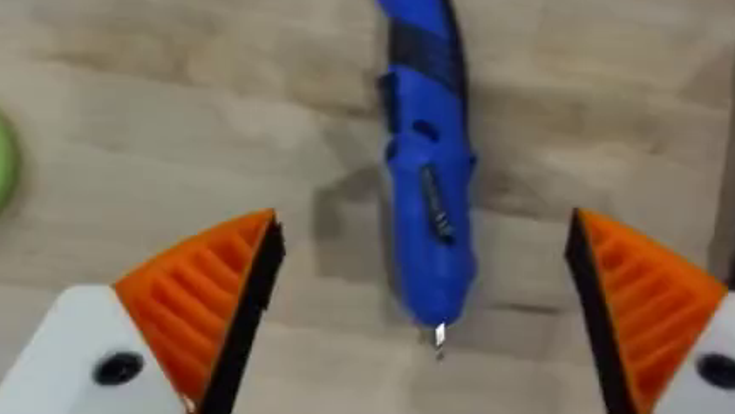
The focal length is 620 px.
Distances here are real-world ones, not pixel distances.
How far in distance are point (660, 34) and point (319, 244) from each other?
0.27m

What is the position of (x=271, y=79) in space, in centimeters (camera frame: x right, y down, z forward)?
(-6.1, -8.1, 40.1)

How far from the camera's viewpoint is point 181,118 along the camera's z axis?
0.40 metres

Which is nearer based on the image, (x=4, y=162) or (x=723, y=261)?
(x=4, y=162)

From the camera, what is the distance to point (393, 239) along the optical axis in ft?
1.33

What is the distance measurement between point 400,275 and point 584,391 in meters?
0.16

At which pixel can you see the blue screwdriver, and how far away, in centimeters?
(427, 164), 36.3 centimeters

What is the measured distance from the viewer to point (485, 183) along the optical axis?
1.336ft

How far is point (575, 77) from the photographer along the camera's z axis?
0.41 metres

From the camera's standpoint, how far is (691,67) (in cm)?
41.0

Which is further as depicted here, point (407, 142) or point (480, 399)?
point (480, 399)

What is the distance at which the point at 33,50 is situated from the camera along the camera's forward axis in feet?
1.30

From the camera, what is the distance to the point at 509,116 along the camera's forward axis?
1.335 feet

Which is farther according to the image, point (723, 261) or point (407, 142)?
point (723, 261)

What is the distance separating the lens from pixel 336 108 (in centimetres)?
40.2

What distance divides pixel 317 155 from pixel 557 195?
161 millimetres

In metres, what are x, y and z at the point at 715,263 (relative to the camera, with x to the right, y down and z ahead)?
(0.241, 0.039, 0.417)

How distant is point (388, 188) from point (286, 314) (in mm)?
104
